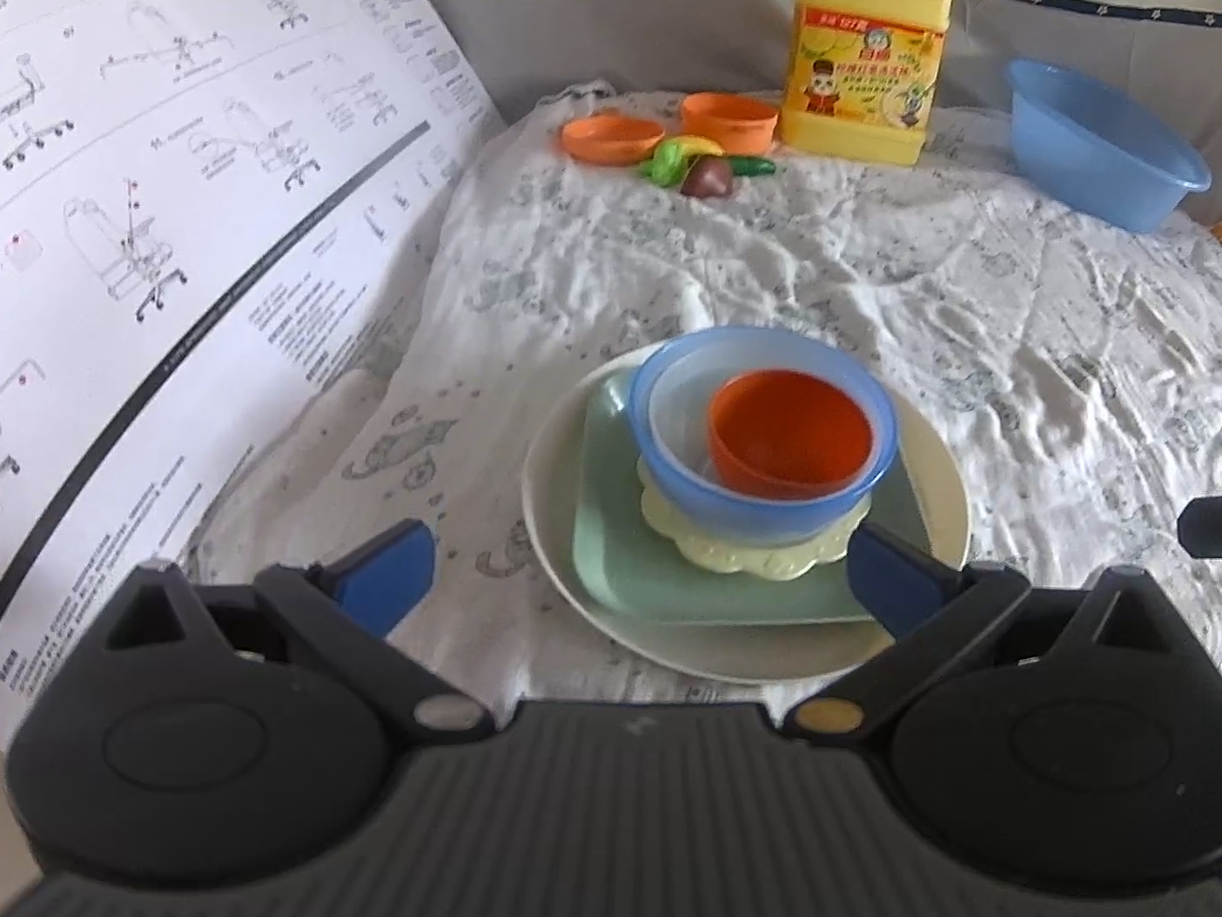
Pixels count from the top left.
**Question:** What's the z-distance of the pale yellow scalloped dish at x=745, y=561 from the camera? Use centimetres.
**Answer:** About 23.3 centimetres.

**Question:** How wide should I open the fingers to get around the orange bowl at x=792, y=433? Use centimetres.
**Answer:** That'd be about 6.6 centimetres.

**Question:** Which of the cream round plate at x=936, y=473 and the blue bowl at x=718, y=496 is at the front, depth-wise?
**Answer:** the blue bowl

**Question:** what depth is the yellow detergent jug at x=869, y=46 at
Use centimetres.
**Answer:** Depth: 52.3 centimetres.

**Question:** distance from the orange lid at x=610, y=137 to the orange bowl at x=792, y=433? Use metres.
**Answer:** That's roughly 0.418 metres.

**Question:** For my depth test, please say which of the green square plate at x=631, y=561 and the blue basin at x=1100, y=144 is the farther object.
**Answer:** Probably the blue basin.

